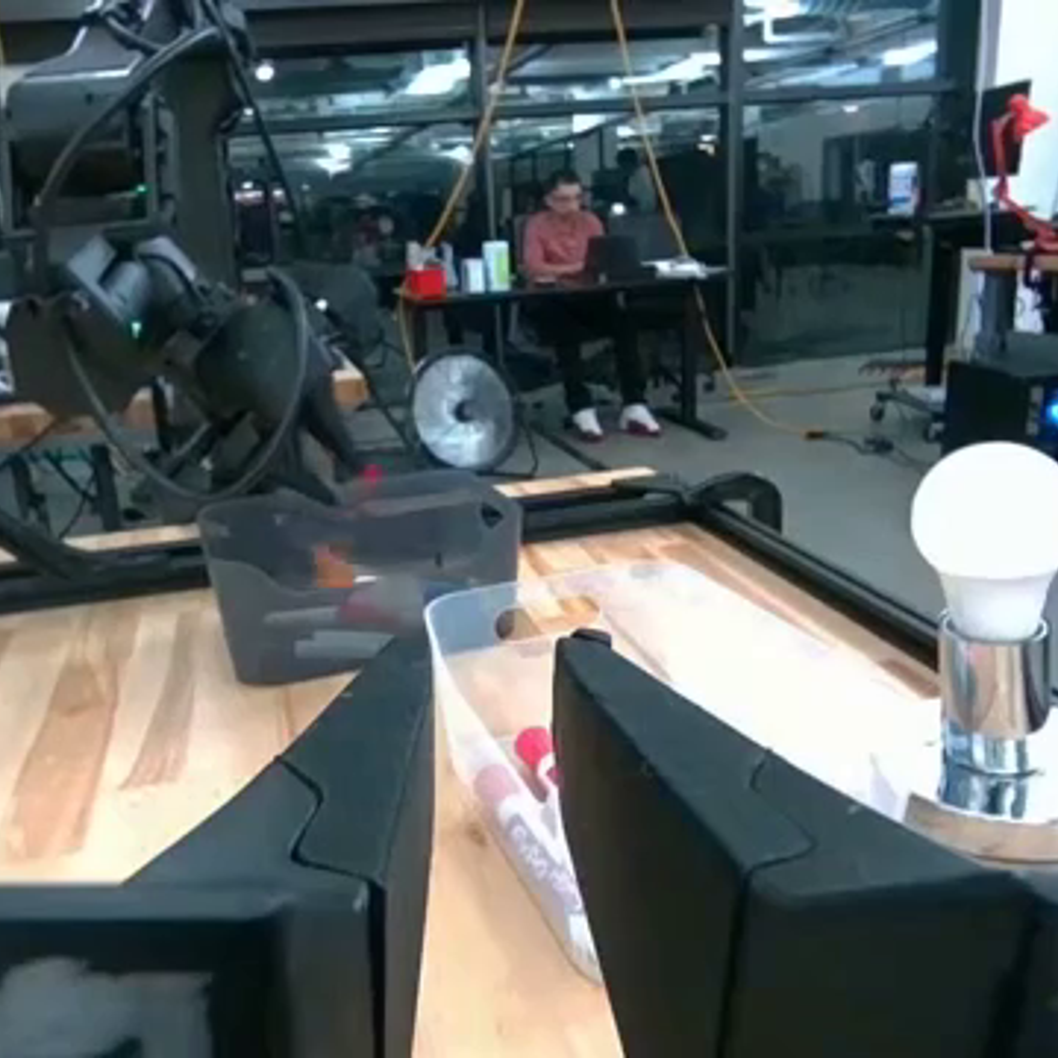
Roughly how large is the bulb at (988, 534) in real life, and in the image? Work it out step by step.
Actual size ≈ 7.1 cm
Edges: (950, 616), (1030, 449)
Apparent size = √((1030 - 950)² + (616 - 449)²) = 185 px
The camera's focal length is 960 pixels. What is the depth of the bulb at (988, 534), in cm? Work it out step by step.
Depth = focal length × actual size / apparent size = 960 × 7.1 / 185 = 36.8 cm
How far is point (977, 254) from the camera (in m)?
3.421
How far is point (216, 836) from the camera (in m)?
0.063
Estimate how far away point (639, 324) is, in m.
4.119
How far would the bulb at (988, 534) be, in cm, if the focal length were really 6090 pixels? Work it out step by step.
Depth = focal length × actual size / apparent size = 6090 × 7.1 / 185 = 233.7 cm
